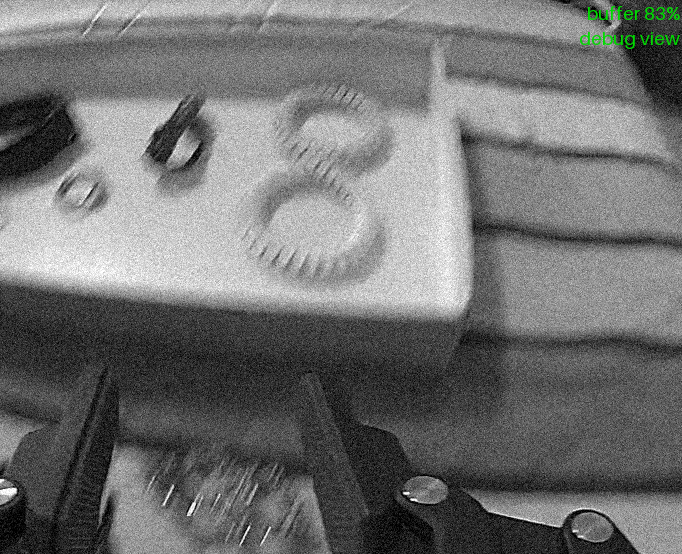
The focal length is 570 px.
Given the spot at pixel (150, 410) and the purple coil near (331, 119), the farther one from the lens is the purple coil near (331, 119).
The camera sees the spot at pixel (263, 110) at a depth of 25.9cm.
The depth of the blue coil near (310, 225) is 21.7cm.
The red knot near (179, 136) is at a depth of 22.6cm.
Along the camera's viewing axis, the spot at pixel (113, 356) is 17.9cm out.
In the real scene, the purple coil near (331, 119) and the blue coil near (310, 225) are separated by 6.7cm, point to point.
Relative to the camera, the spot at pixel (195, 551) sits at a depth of 14.4cm.
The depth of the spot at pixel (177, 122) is 22.5cm.
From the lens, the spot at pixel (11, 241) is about 20.5cm away.
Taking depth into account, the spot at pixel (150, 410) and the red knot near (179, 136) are 11.7cm apart.
